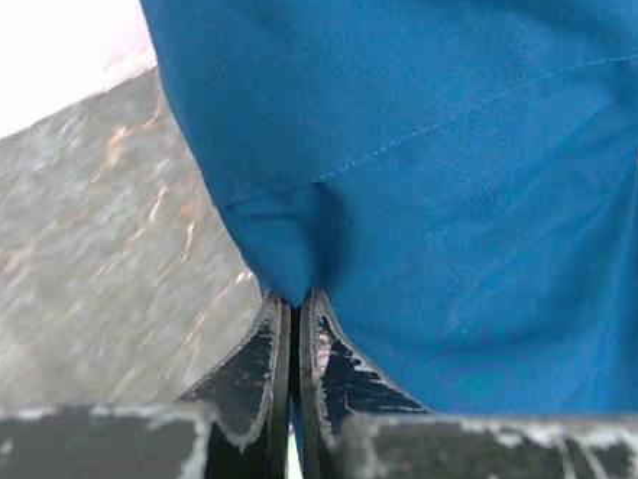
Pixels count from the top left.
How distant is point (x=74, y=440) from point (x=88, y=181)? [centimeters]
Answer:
47.6cm
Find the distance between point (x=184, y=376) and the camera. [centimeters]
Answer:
44.0cm
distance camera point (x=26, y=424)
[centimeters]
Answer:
3.3cm
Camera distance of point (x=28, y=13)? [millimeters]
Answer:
398mm
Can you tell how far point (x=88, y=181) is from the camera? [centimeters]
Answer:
46.9cm
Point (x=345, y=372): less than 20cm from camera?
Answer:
Yes
